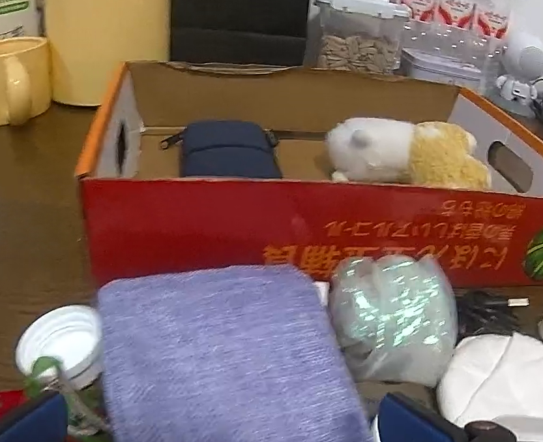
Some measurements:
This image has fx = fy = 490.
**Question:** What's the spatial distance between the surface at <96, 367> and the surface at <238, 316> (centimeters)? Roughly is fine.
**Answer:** It comes to 6 cm.

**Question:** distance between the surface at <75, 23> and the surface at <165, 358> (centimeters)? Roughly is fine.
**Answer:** The distance is about 40 cm.

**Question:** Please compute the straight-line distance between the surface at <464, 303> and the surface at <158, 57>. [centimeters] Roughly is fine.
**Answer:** Just about 41 cm.

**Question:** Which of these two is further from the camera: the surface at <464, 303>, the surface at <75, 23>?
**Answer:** It's the surface at <75, 23>.

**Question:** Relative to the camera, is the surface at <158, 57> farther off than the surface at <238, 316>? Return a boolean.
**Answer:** True

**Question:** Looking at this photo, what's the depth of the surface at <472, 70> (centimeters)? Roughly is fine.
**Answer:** About 61 cm from the camera.

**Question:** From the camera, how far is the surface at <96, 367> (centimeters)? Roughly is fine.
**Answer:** Roughly 18 cm from the viewpoint.

